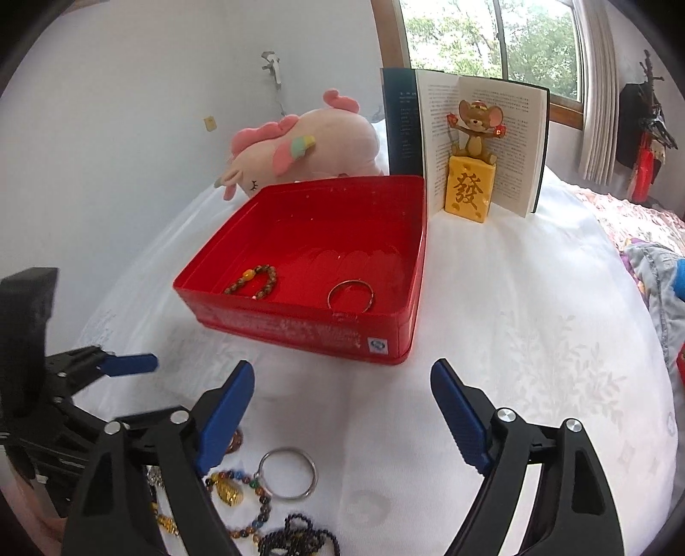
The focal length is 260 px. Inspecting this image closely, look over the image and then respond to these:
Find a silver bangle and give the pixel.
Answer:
[288,473]

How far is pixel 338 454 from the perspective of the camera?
169mm

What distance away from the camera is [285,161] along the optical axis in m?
0.383

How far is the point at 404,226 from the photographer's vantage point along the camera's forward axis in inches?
13.75

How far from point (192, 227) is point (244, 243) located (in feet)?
0.830

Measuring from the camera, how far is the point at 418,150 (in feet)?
1.079

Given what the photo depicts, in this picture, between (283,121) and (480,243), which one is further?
(283,121)

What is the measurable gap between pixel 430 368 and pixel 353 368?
2.58 inches

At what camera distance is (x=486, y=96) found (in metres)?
0.246

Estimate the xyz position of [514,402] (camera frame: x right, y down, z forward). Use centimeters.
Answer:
(13.7, 8.8, 16.3)

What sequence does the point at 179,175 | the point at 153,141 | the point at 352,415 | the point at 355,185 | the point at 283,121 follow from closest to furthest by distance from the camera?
the point at 352,415 → the point at 355,185 → the point at 283,121 → the point at 153,141 → the point at 179,175

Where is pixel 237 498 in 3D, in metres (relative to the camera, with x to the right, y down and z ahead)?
(-0.081, 0.161, 0.146)

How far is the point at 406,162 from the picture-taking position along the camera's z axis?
339 mm

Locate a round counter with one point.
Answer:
(534, 341)

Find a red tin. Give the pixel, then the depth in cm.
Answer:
(299, 324), 20.6 cm

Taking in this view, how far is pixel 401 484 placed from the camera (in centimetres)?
14.4

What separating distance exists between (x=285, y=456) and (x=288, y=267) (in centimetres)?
22.8

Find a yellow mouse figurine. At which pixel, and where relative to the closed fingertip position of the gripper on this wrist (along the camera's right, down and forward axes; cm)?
(468, 192), offset (17.7, -17.7, 19.3)

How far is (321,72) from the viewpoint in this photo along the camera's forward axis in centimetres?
125.6

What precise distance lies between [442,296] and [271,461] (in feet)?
0.722

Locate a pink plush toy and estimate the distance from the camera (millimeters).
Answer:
(309,144), 375 millimeters

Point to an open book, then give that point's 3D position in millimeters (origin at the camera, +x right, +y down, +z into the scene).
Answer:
[518, 143], at (245, -207, 261)

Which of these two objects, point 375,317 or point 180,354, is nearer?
point 375,317
